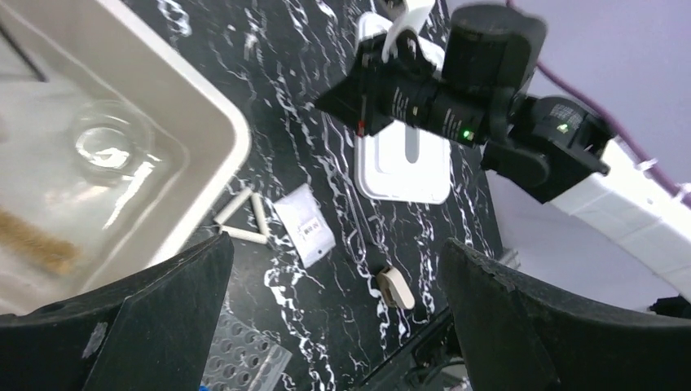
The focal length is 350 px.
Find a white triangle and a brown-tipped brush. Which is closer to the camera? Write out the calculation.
White triangle: at (219, 220), depth ≈ 38.9 cm
Brown-tipped brush: at (54, 252), depth ≈ 29.7 cm
Depths: 29.7 < 38.9
Answer: brown-tipped brush
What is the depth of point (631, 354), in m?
0.052
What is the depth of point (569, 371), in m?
0.065
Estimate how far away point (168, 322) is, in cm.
9.5
